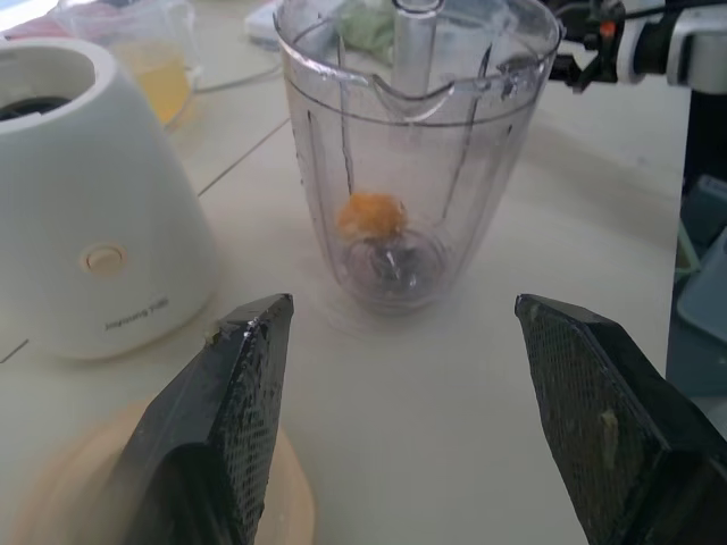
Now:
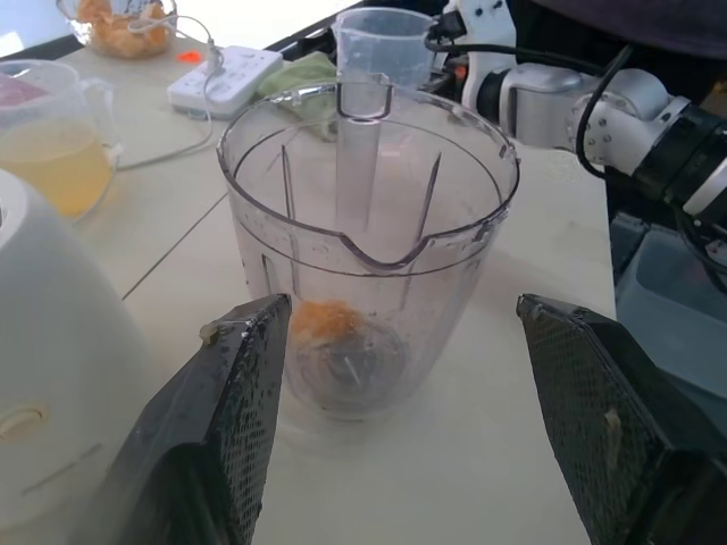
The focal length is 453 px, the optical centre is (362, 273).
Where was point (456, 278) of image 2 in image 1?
[486, 142]
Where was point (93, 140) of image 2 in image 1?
[176, 58]
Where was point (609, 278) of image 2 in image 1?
[675, 214]
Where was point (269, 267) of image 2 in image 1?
[314, 125]
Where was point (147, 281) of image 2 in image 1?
[216, 185]
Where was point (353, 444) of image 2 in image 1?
[389, 335]
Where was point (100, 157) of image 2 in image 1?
[181, 75]
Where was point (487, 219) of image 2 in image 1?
[517, 71]
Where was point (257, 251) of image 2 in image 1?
[304, 108]
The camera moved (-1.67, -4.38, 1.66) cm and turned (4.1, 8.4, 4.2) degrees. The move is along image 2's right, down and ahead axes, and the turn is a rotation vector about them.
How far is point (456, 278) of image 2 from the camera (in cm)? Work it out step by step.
Match in image 1: (486, 142)
Lens distortion: small
With the camera's turn undone = (486, 142) rotated by (-4.1, -8.4, -4.2) degrees = (407, 174)
Shift in y = 174 − 278 = -104 px
Pixels from centre = 174 − 273 = -99 px
Depth = (focal length × move down − pixels from centre × move ahead) / shift = (453 × (-4.38) − (-99) × 1.66) / (-104) = (-1984.14 − (-164.34)) / (-104) = -1819.8 / (-104) = 17.5 cm
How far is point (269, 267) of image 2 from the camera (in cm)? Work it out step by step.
Match in image 1: (314, 125)
Lens distortion: small
With the camera's turn undone = (314, 125) rotated by (-4.1, -8.4, -4.2) degrees = (237, 163)
Shift in y = 163 − 267 = -104 px
Pixels from centre = 163 − 273 = -110 px
Depth = (focal length × move down − pixels from centre × move ahead) / shift = (453 × (-4.38) − (-110) × 1.66) / (-104) = (-1984.14 − (-182.6)) / (-104) = -1801.54 / (-104) = 17.3 cm
